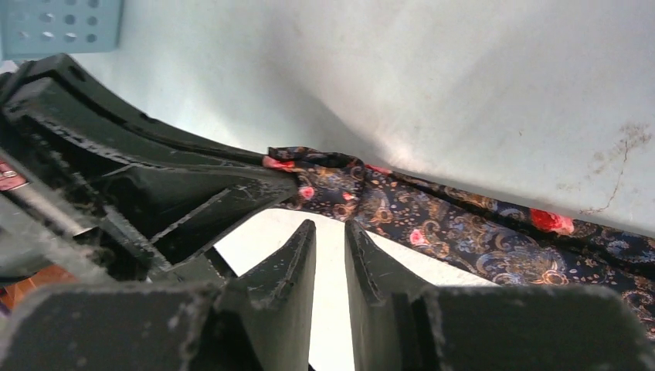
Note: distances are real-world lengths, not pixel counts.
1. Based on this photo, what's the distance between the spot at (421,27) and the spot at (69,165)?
16.3 centimetres.
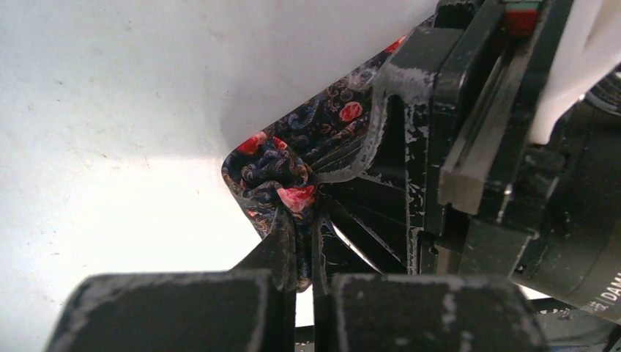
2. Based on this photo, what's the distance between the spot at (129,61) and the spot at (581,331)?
46.9 centimetres.
